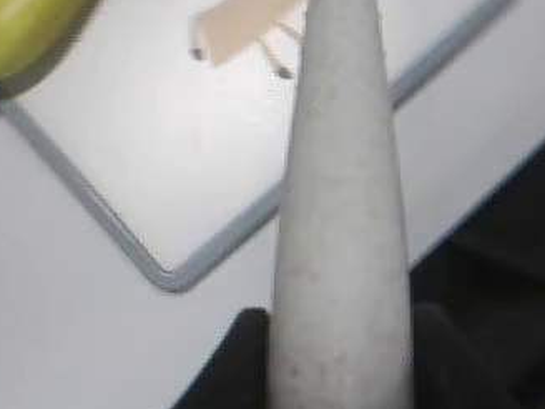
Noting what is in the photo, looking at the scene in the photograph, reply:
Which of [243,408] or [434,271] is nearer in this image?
[243,408]

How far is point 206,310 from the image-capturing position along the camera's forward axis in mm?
360

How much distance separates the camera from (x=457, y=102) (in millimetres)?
363

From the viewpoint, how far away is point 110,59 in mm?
366

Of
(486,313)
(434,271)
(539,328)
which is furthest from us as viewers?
(434,271)

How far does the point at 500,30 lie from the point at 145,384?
0.22 m

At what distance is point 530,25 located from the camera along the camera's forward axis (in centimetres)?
36.4

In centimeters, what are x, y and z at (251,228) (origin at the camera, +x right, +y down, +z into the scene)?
(-0.9, 1.1, 35.8)

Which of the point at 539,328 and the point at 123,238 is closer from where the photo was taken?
the point at 539,328

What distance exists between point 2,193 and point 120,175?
5.2 cm

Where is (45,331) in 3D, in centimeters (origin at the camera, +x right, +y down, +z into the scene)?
(-9.6, 5.4, 36.2)

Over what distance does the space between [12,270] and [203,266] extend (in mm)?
82

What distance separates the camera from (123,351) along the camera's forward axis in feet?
1.18

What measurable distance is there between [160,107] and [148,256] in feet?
0.21

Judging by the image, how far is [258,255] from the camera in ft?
1.19

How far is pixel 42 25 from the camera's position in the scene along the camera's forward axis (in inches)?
13.47

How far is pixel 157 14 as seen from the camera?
1.202ft

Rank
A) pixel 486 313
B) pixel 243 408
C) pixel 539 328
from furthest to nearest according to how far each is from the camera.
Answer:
pixel 486 313 > pixel 539 328 > pixel 243 408

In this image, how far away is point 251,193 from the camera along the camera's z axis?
0.36 metres

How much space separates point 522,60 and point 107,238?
202 millimetres

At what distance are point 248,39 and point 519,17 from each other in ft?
0.41

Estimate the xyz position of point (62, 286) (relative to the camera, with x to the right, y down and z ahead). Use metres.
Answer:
(-0.090, 0.035, 0.363)
